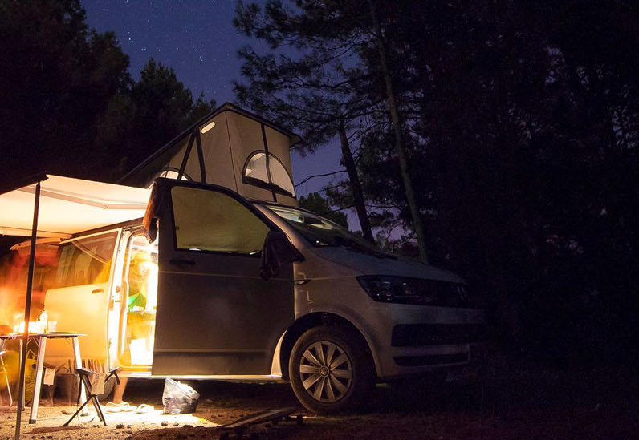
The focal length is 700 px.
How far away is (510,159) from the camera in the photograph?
37.8 ft

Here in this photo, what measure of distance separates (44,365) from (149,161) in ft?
10.3

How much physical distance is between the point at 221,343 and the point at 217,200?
4.71 feet

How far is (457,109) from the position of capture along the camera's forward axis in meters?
11.4

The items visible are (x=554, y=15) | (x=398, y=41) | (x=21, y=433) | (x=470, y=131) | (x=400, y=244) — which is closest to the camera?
(x=21, y=433)

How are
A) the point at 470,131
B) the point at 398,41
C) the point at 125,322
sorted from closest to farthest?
the point at 125,322 → the point at 470,131 → the point at 398,41

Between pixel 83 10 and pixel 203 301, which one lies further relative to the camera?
pixel 83 10

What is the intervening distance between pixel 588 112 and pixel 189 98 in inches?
541

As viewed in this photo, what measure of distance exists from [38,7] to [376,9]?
946 cm

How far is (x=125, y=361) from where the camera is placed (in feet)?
23.5

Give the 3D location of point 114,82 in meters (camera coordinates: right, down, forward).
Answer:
(-5.91, -3.95, 19.28)

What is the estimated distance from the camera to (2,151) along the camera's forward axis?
1600 centimetres

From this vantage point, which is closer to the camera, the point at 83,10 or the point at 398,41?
the point at 398,41

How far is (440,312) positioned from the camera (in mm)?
6095

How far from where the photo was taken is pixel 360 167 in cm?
1770

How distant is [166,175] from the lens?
369 inches

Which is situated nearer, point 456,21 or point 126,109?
point 456,21

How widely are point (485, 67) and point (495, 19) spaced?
58.2 inches

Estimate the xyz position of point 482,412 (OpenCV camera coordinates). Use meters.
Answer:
(1.25, 1.50, 5.86)

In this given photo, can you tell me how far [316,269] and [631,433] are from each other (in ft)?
8.18

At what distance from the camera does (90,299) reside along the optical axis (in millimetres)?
7265

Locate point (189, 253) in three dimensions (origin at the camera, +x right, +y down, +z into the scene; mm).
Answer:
(-1151, 297, 6115)

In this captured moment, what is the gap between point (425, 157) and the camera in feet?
45.9
